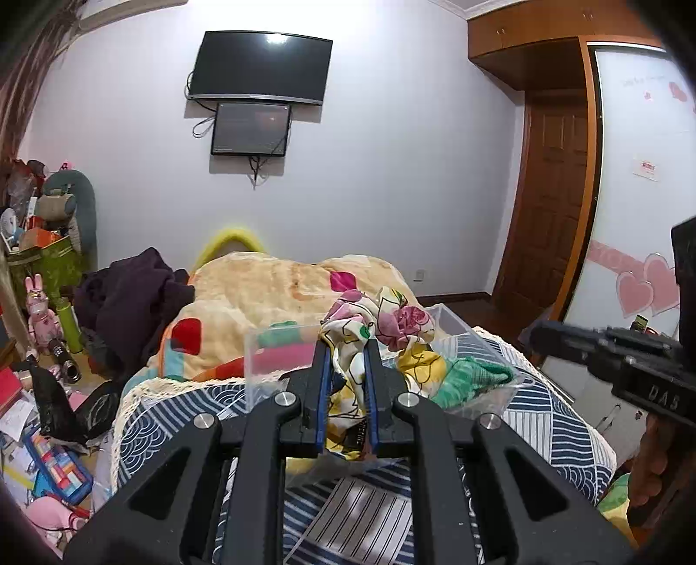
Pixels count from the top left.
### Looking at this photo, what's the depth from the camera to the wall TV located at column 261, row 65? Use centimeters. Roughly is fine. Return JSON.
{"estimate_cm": 99}

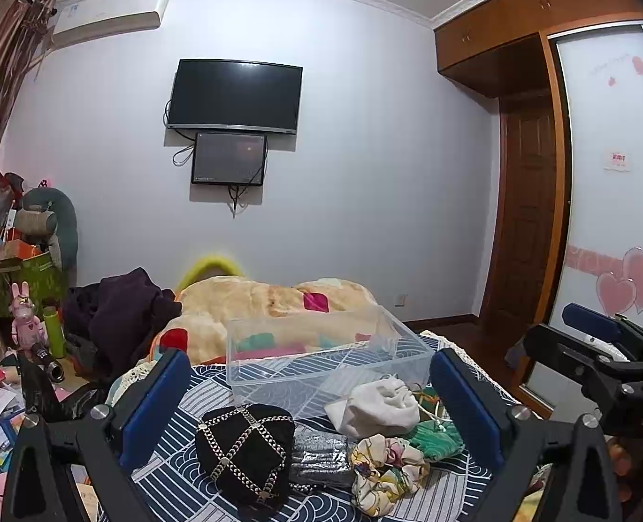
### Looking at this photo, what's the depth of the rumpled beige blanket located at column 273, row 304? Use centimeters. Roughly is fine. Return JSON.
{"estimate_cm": 87}

